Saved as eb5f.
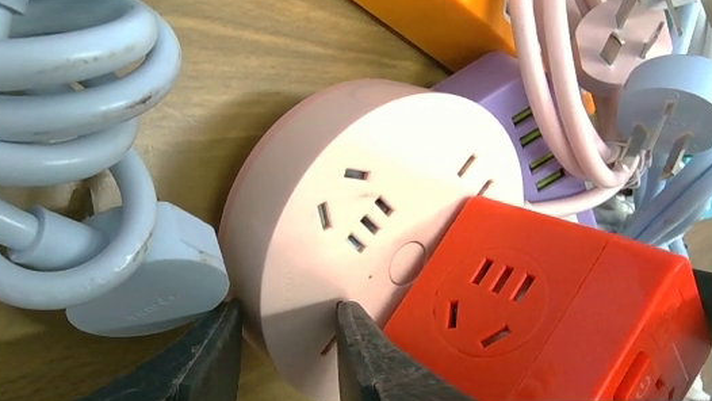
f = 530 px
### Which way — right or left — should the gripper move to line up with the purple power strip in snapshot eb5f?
Right.

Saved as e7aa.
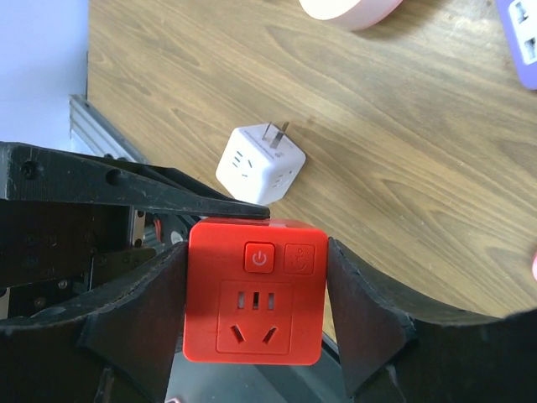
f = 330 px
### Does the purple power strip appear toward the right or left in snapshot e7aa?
Right.

